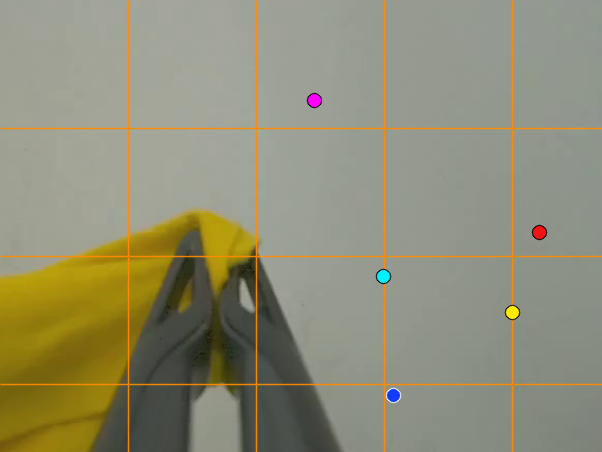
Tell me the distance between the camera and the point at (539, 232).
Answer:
I'd say 42.6 cm.
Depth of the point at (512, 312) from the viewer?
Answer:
Somewhere near 43.2 cm.
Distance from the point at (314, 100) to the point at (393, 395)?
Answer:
The distance is about 24.1 cm.
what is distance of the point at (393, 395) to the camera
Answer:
Depth: 43.4 cm.
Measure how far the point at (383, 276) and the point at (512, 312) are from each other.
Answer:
approx 10.4 cm
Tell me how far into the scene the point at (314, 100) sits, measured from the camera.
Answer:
About 39.3 cm.
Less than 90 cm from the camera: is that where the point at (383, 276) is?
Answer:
Yes
